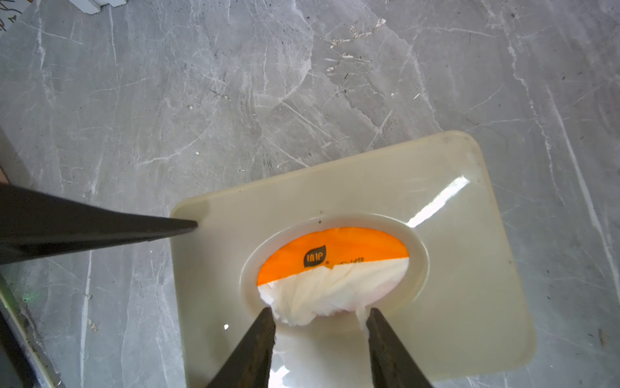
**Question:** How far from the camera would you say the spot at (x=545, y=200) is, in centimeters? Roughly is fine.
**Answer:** 19

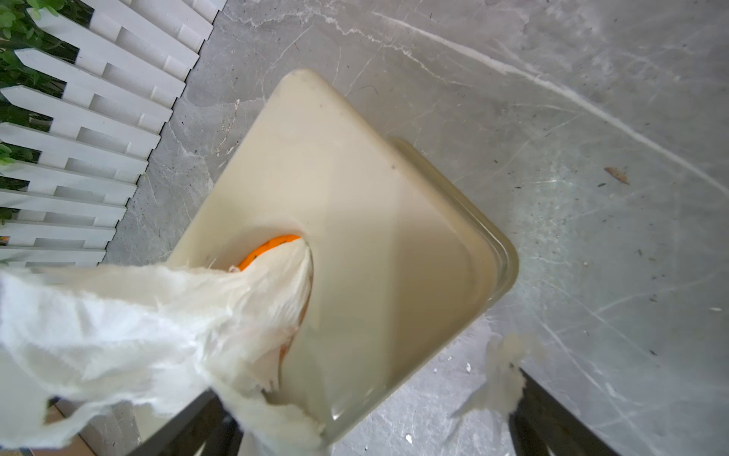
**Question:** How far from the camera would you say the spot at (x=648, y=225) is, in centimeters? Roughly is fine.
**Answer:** 13

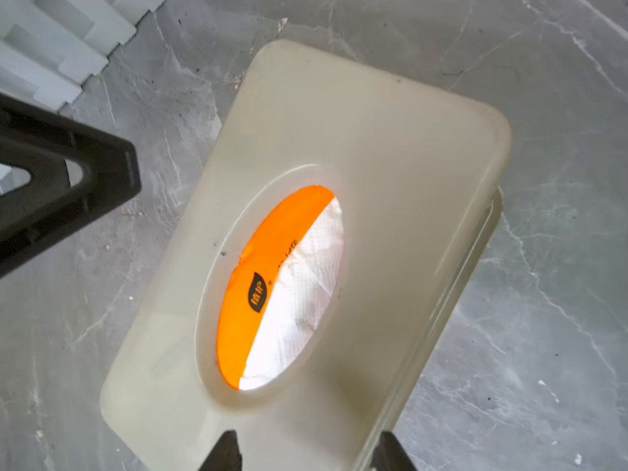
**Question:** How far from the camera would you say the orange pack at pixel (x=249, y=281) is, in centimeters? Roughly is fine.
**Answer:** 15

